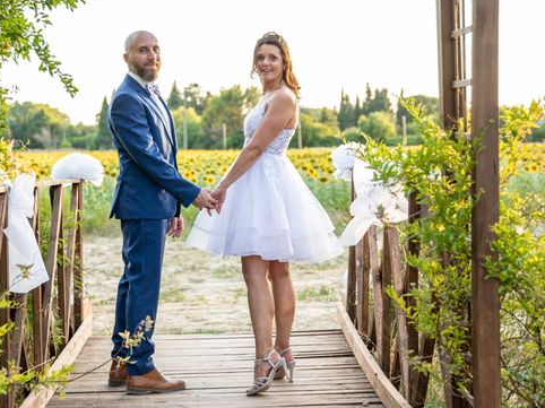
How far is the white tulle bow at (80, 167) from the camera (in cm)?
506.6
